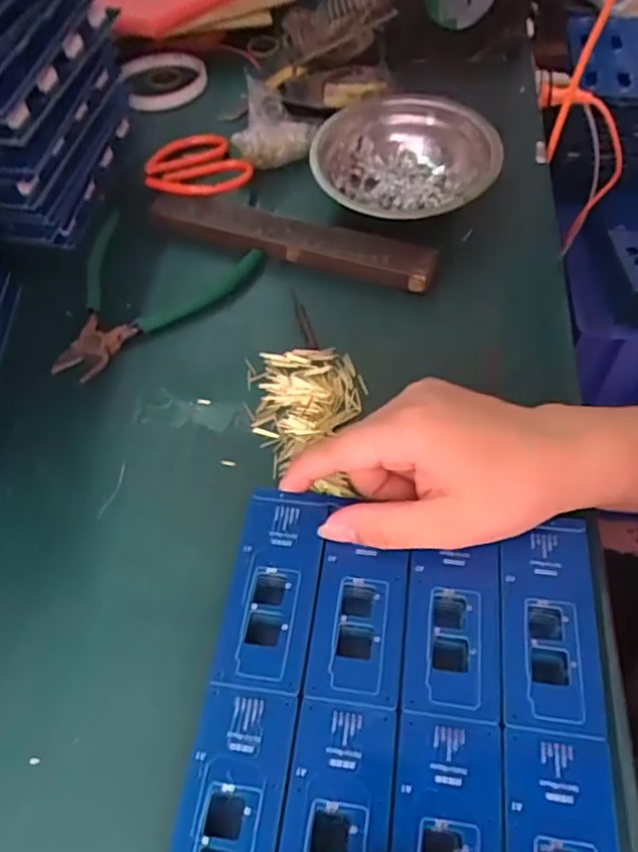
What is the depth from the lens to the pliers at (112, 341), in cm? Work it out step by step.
Opposite edges: (114, 211), (61, 372)
Physical size across the line of sight ≈ 11.3 cm
Size in the image = √((114 − 61)² + (372 − 211)²) = 169 px
Focal length ≈ 630 px
Depth = focal length × physical size ÷ size in the image = 630 × 11.3 ÷ 169 = 42.1 cm
